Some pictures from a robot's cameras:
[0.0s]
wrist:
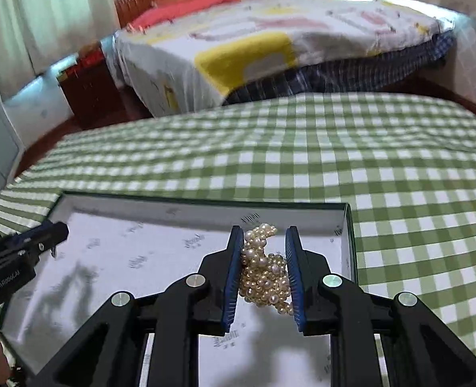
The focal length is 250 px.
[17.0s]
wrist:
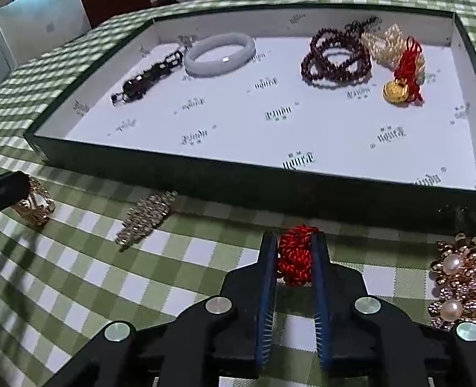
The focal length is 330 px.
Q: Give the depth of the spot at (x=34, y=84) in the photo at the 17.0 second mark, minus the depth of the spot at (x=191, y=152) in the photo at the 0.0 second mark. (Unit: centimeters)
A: 11.8
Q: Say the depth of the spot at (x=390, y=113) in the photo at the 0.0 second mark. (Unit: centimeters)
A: 30.6
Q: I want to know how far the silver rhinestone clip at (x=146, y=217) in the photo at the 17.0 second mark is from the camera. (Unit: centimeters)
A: 18.1
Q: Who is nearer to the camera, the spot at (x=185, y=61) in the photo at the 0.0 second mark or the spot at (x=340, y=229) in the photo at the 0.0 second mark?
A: spot at (x=340, y=229) in the photo at the 0.0 second mark
